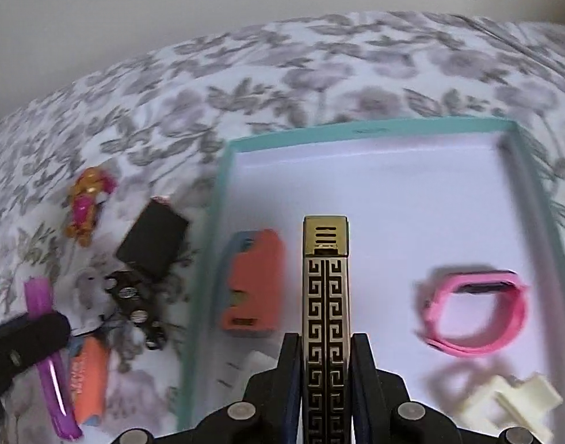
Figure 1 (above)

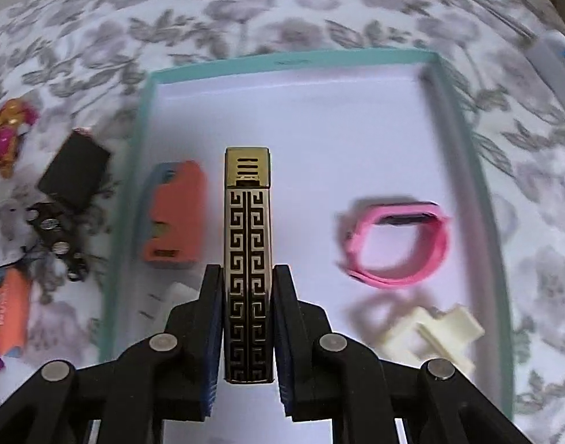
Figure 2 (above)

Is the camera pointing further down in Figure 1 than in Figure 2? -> no
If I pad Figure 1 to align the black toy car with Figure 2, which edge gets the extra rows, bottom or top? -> bottom
